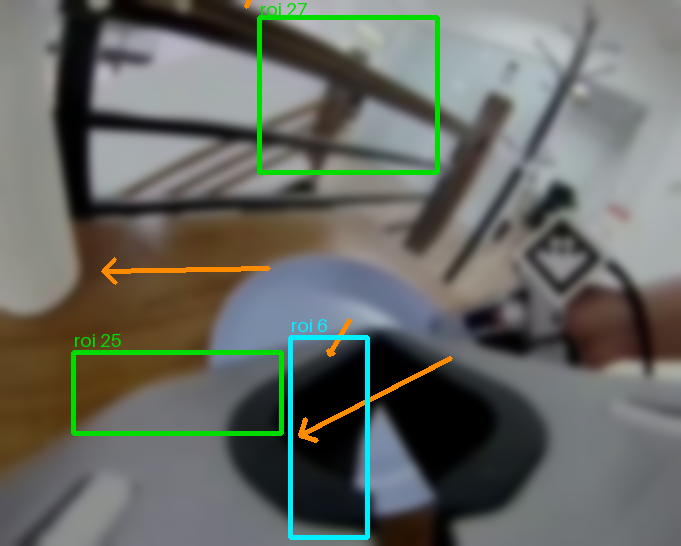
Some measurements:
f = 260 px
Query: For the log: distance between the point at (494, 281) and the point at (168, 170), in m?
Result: 2.82
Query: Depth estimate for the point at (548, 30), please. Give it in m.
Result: 1.49
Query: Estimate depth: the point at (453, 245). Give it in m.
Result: 2.43
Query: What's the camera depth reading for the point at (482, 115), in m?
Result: 1.13
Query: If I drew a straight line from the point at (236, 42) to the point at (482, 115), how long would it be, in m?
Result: 1.36
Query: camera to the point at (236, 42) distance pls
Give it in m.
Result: 0.32
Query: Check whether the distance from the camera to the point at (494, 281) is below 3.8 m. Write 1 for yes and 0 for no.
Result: 1
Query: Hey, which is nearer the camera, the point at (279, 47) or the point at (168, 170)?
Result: point at (279, 47)
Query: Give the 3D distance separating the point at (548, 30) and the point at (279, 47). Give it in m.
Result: 3.41
